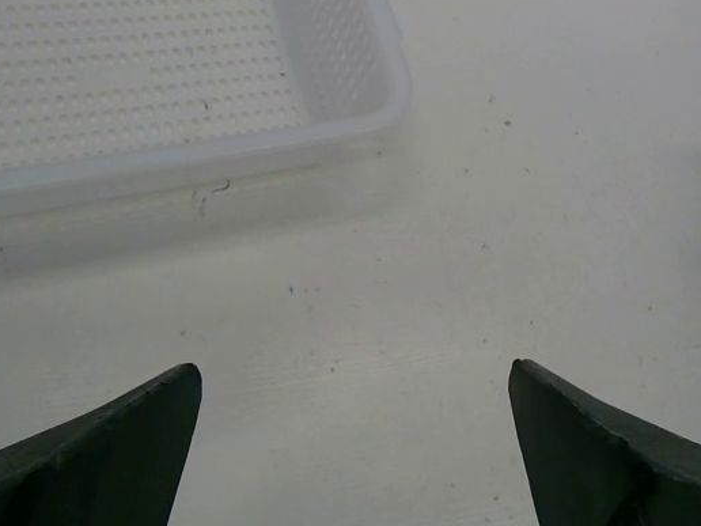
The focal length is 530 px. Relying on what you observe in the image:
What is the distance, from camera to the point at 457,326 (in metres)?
0.393

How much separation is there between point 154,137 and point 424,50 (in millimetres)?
244

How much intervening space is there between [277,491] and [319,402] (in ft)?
0.199

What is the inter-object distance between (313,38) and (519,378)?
352 millimetres

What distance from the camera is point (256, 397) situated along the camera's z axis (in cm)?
34.8

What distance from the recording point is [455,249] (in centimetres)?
41.5

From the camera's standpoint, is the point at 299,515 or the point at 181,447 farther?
the point at 299,515

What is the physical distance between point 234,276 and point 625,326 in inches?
12.41

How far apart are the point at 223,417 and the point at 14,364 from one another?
128 millimetres

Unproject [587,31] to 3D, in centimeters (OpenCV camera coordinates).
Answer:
(24.2, -23.5, 52.8)

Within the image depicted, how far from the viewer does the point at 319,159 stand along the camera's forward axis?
416mm

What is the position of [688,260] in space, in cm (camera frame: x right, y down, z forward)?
(30.7, -0.3, 45.9)

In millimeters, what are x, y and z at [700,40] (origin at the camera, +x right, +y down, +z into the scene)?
(387, -247, 563)

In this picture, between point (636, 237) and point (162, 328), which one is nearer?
point (162, 328)

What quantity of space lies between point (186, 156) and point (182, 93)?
15.0 centimetres

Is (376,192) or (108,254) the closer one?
(108,254)

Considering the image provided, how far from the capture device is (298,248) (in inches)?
15.30

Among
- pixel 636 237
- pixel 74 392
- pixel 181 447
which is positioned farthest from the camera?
pixel 636 237

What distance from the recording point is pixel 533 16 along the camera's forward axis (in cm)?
51.8

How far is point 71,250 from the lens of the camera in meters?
0.357

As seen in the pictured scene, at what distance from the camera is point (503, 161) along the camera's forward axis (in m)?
0.453

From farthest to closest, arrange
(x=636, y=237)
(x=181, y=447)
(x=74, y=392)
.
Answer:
(x=636, y=237) > (x=74, y=392) > (x=181, y=447)

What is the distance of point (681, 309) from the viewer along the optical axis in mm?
440
